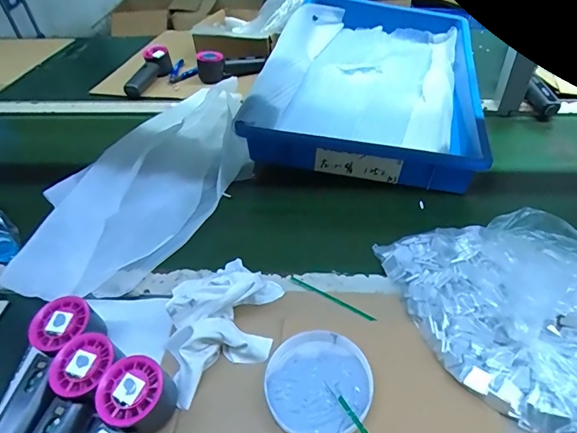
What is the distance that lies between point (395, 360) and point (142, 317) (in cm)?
28.1

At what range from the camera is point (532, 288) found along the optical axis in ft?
1.21

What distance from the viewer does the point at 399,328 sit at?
0.45m

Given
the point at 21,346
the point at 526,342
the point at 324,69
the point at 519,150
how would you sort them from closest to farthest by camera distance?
the point at 526,342, the point at 21,346, the point at 519,150, the point at 324,69

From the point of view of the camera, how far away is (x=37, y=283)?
557 mm

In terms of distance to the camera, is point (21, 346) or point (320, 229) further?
point (320, 229)

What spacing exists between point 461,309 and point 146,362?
313 mm

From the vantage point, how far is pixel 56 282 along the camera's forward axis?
0.57 metres

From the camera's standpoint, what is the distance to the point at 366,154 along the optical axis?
596mm

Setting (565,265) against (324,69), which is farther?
(324,69)

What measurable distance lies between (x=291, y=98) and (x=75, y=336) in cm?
48.8

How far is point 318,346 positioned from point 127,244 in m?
0.28

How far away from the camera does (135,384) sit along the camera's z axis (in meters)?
0.38

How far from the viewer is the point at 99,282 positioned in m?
0.50

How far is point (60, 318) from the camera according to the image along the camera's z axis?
16.89 inches

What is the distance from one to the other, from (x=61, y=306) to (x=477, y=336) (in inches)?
16.59

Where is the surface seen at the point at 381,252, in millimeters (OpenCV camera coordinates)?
(121, 47, 536)

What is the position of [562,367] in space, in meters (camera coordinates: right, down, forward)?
(0.250, 0.138, 0.375)

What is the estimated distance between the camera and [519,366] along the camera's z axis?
384 millimetres

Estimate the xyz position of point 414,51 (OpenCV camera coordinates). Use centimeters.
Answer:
(28.8, -37.8, 91.8)

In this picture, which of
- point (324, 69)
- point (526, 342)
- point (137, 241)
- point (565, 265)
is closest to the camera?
point (565, 265)

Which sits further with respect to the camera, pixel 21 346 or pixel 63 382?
pixel 21 346

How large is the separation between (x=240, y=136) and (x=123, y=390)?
0.38 metres
